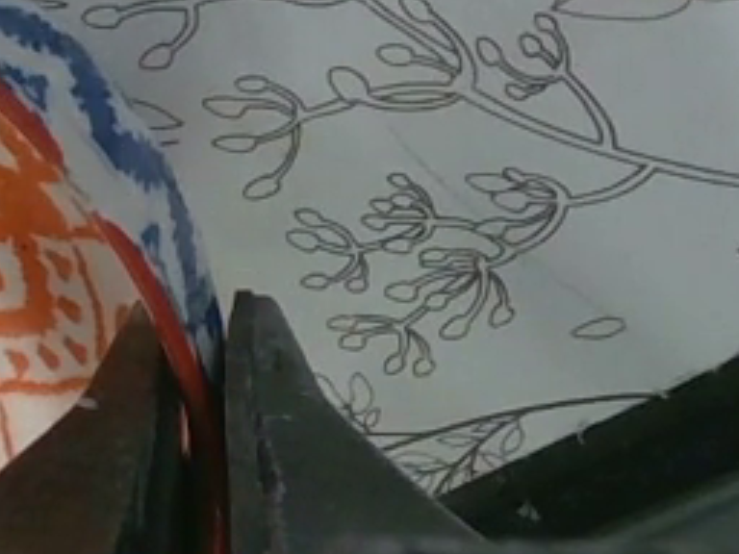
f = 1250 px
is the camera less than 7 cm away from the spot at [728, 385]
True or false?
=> false
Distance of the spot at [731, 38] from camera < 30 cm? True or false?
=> true
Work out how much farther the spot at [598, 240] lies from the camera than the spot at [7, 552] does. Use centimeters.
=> 9.7 cm
